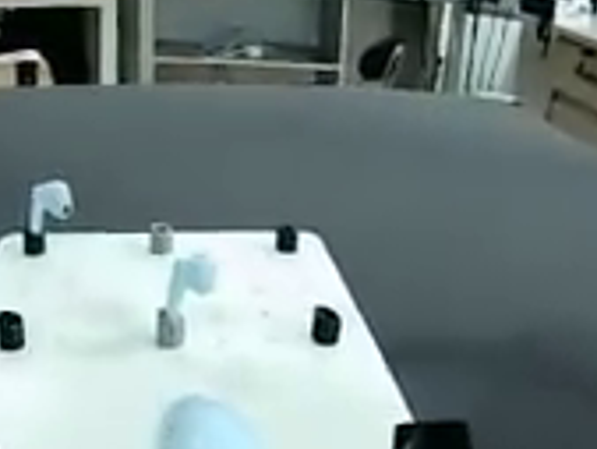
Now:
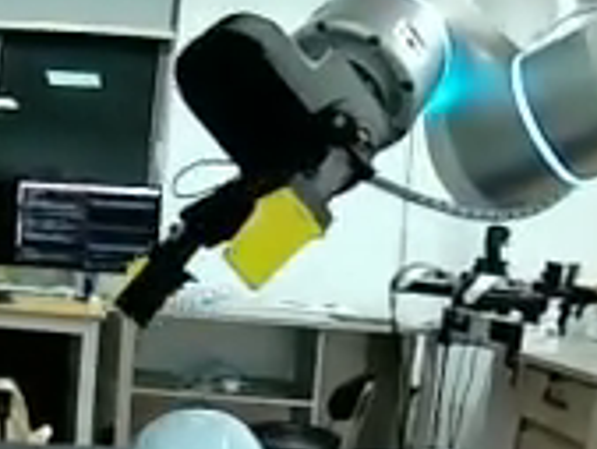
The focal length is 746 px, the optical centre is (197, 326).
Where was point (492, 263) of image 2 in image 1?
out of view
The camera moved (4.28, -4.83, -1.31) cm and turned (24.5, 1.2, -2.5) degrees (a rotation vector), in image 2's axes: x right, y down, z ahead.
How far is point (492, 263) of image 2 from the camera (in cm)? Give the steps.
Match in image 1: out of view, so can't triangulate
Depth by eye ≈ 220.8 cm
